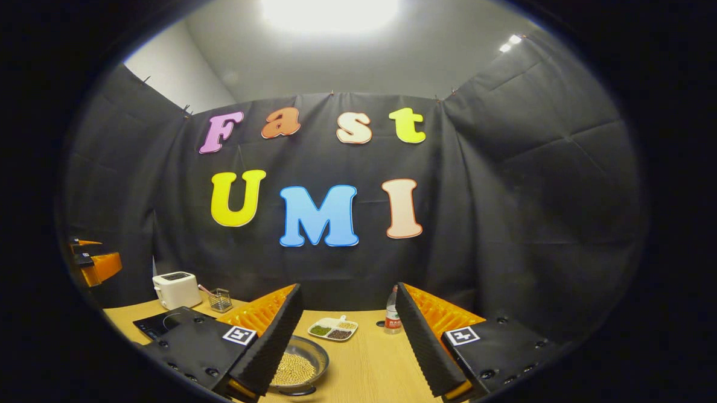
Question: Who's closer to the camera, the red label at [393, 318] or the surface at [422, 174]?
Answer: red label at [393, 318]

Question: Would you say the surface at [294, 245] sits under 400 mm away from the camera? Yes or no?
Answer: No.

Question: Is the surface at [346, 172] less than 1800 mm from the camera? Yes or no?
Answer: Yes.

Question: What's the 3D distance the red label at [393, 318] to the surface at [258, 248] (mm)? Leave out the unit.
Answer: 671

Question: How far away from the viewer does the surface at [331, 232] sit (mm)? Leave out the unit.
Answer: 830

Question: Can you tell how far the surface at [346, 347] is from the camera (mm)? Leave out the unit.
Answer: 445

Question: From this vantage point, how far off is the surface at [258, 248] (mm)? Leave out the unit.
Answer: 797

Question: Quick check: how far is the surface at [331, 232] from the surface at [487, 106] (mm)? Leave out the unit.
Answer: 966

